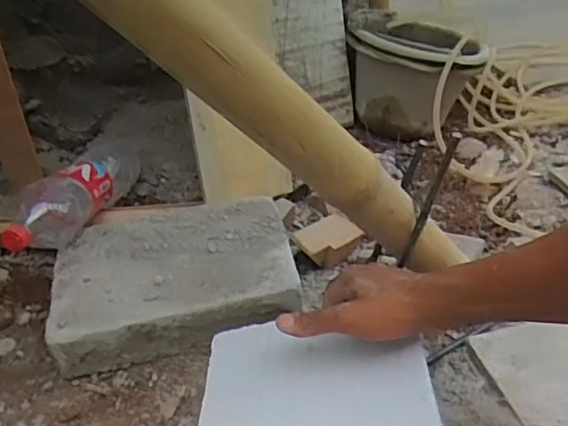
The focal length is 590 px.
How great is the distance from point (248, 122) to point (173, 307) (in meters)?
0.336

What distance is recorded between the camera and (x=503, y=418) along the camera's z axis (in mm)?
597

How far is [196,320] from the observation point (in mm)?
704

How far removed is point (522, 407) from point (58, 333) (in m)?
0.516

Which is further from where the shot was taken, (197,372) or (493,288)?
(197,372)

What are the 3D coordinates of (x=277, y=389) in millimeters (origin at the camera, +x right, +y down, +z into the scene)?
(-5, 150, 502)

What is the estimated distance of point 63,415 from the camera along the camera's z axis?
68.7 cm

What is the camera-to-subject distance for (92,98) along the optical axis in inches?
41.80

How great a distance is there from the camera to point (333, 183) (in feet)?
1.635

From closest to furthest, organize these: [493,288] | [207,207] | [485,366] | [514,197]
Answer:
[493,288], [485,366], [207,207], [514,197]

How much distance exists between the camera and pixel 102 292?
735 millimetres

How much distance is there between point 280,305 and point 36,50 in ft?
2.120

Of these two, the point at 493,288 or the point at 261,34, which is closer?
the point at 493,288

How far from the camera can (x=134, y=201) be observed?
3.281ft

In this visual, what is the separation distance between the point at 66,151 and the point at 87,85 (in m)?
0.126

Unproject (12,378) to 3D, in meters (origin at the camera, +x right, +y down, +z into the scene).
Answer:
(-0.343, 0.210, 0.744)

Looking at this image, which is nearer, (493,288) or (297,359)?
(493,288)

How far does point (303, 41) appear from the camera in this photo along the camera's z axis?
1.088 m

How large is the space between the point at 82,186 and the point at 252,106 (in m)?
0.488

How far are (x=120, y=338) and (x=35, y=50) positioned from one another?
581 mm

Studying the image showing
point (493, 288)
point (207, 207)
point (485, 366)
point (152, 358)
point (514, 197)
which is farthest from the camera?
point (514, 197)

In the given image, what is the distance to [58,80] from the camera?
40.45 inches

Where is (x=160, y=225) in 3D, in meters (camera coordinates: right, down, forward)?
(-0.173, 0.017, 0.822)
